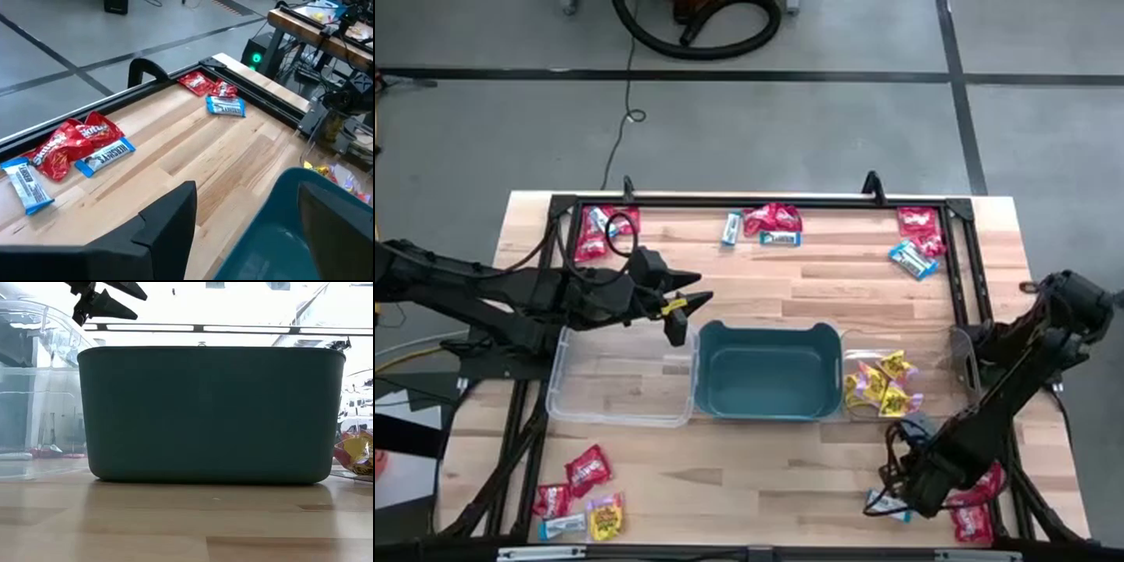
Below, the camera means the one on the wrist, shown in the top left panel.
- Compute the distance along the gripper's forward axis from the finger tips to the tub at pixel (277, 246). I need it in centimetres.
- 23 centimetres.
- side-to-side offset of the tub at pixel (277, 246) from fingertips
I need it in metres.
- Right 0.07 metres.
